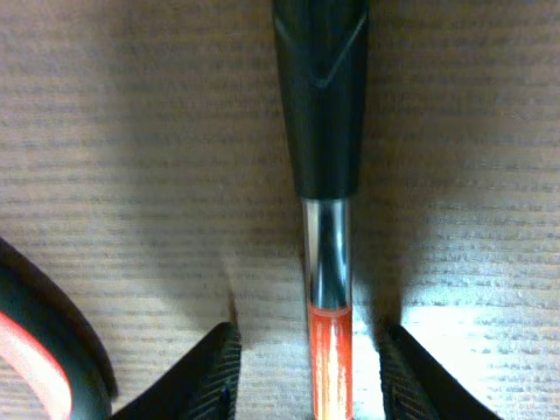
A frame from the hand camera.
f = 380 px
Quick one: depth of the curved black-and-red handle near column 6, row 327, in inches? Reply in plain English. Somewhere near 3.6 inches.
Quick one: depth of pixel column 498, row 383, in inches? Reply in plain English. Somewhere near 3.7 inches.
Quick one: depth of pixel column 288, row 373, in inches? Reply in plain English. Somewhere near 4.0 inches.
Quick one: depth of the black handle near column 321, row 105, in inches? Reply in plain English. Somewhere near 2.4 inches.
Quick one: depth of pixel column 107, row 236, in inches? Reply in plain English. Somewhere near 3.6 inches.
